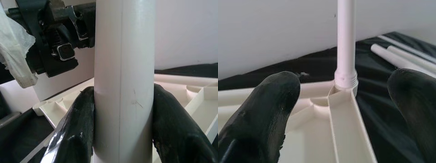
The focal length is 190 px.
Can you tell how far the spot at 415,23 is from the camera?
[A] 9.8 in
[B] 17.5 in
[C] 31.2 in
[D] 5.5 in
[C] 31.2 in
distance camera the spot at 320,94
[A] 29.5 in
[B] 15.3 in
[B] 15.3 in
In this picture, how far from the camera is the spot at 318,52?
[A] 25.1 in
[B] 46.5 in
[A] 25.1 in
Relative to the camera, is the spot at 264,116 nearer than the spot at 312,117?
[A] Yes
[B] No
[A] Yes
